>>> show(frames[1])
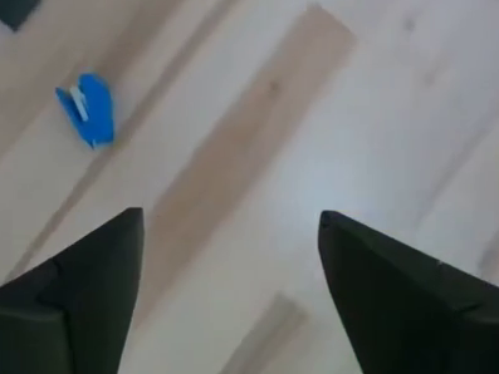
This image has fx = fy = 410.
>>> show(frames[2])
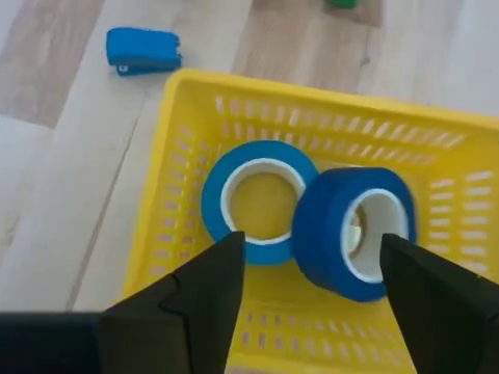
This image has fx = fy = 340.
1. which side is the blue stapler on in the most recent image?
left
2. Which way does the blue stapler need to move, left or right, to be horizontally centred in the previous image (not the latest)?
right
